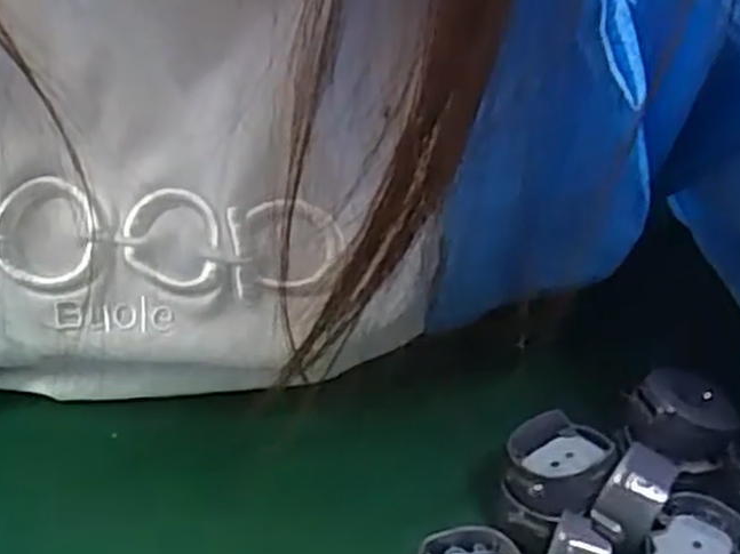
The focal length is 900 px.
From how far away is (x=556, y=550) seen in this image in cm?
21.0

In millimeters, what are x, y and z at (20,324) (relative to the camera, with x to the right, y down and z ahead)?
(-92, 13, 235)

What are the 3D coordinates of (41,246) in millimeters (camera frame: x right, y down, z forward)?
(-82, -8, 223)

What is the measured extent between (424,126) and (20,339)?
0.441 feet

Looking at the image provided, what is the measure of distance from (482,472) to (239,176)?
110mm

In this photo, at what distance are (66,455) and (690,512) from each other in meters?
0.18

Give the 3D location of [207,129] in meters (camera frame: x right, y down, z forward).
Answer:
(-0.038, -0.035, 0.214)

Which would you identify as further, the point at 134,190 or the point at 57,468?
the point at 57,468

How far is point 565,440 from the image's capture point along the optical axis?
0.802ft

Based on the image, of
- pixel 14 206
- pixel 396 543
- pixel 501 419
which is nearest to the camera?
pixel 14 206

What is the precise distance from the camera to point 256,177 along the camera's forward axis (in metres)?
0.21

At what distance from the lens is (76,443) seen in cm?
26.4

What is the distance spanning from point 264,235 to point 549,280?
0.289 ft

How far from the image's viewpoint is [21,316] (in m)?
0.23

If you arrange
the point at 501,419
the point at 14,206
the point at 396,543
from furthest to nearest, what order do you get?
the point at 501,419 → the point at 396,543 → the point at 14,206

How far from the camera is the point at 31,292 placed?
0.23 m

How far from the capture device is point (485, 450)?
0.852 ft

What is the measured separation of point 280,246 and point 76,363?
7.2 centimetres

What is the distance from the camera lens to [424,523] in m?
0.24

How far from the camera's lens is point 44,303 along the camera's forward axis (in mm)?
228

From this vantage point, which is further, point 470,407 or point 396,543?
point 470,407

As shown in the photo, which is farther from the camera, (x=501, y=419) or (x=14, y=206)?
(x=501, y=419)

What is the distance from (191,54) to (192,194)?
3.4cm
